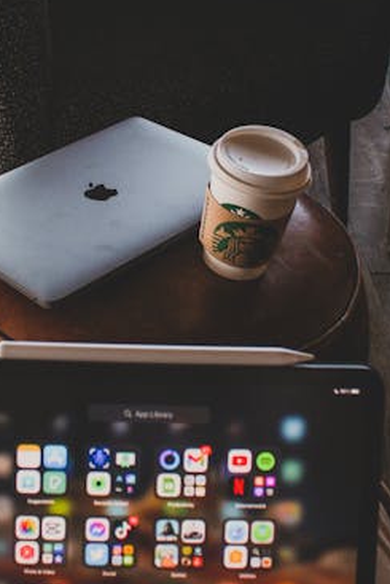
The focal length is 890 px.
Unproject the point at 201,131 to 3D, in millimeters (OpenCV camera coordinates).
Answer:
(10, -254, 1399)

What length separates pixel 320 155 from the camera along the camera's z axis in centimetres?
212

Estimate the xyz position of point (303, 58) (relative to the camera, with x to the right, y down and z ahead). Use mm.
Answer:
(179, -387, 1468)

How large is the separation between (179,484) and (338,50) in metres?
1.07

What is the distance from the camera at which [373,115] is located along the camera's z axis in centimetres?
232

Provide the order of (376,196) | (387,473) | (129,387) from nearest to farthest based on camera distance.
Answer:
(129,387), (387,473), (376,196)

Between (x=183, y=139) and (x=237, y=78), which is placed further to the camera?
(x=237, y=78)

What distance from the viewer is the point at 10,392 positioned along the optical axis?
59cm

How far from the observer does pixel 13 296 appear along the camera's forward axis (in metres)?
0.87

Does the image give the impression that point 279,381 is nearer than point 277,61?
Yes

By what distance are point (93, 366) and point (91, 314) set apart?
10.5 inches

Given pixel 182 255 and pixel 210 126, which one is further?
pixel 210 126

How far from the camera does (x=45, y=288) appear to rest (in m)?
0.83

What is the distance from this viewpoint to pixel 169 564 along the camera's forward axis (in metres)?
0.64

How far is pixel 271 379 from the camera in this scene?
60cm

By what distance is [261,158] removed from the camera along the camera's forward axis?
0.83 metres

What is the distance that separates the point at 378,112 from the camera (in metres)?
2.33

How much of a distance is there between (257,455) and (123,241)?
342mm

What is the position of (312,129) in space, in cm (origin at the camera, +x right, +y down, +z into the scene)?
(20, -28, 152)

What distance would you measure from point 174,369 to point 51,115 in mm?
815

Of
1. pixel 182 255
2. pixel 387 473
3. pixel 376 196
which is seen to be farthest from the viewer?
pixel 376 196

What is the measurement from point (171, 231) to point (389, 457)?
59 cm

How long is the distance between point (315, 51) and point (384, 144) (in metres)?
0.75
